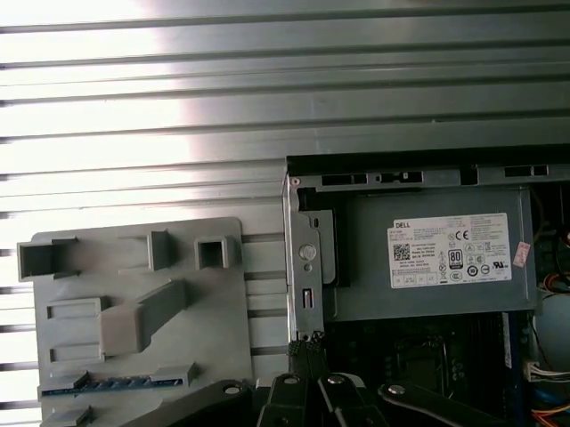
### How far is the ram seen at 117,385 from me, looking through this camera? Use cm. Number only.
34.5

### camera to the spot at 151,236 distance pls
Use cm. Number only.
32.9

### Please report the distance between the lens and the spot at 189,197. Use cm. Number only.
37.3

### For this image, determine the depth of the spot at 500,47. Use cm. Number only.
38.2

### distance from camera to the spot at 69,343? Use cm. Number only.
35.8

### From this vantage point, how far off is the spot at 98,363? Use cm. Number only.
35.9

